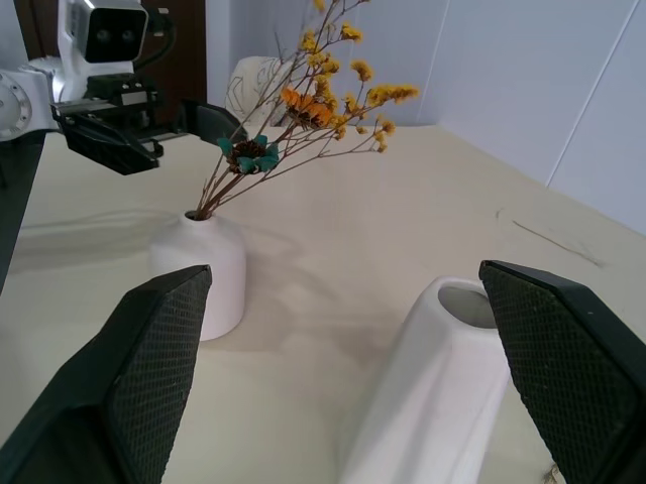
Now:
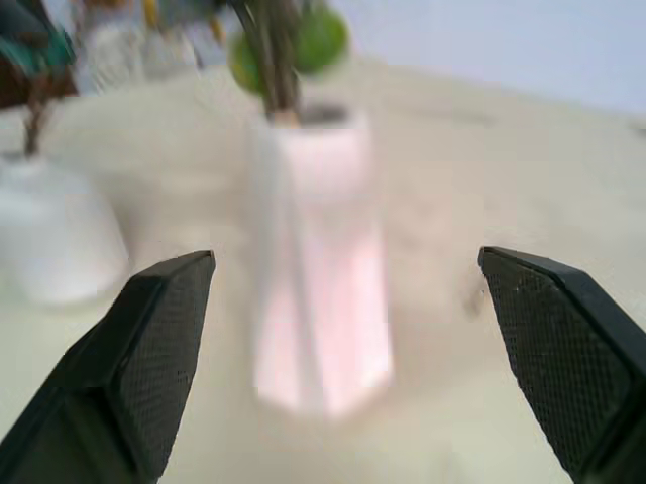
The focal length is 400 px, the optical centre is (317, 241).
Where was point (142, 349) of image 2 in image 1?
on the gripper
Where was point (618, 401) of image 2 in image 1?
on the gripper
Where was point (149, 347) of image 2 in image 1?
on the gripper
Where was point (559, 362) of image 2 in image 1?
on the gripper
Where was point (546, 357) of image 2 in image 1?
on the gripper
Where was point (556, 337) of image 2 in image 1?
on the gripper
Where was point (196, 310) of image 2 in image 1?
on the gripper
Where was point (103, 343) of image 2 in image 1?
on the gripper
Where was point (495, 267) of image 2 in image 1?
on the gripper
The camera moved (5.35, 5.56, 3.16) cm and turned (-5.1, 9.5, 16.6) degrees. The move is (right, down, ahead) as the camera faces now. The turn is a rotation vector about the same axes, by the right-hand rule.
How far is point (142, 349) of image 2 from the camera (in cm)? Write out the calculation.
Match in image 1: it moves with the camera, so can't triangulate
Estimated depth ≈ 6.2 cm
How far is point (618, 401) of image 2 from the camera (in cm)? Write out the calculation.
Match in image 1: it moves with the camera, so can't triangulate
Estimated depth ≈ 5.8 cm
